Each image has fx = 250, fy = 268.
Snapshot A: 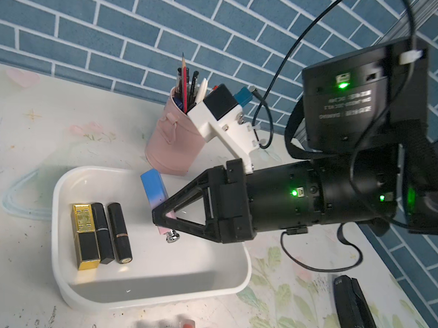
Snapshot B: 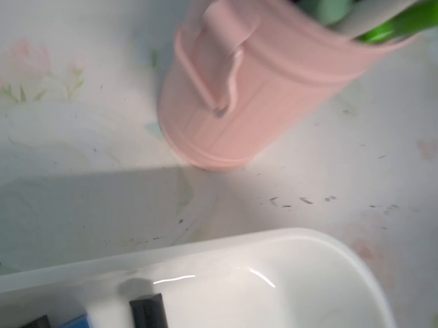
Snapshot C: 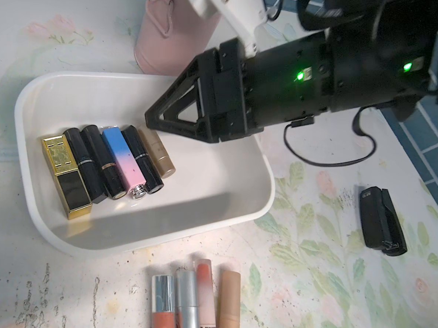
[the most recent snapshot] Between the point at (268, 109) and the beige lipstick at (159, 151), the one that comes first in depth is the point at (268, 109).
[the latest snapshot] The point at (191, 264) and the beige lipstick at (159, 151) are 0.127 m apart.
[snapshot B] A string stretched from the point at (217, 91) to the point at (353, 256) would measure 0.108 m.
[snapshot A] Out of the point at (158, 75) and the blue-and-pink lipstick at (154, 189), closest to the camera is the blue-and-pink lipstick at (154, 189).
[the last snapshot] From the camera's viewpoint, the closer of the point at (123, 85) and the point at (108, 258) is the point at (108, 258).
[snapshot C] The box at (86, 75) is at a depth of 0.229 m.
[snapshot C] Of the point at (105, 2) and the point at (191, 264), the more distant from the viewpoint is the point at (105, 2).
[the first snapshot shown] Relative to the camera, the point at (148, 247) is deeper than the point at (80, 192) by 0.047 m.
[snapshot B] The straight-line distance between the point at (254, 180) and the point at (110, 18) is 0.175 m.
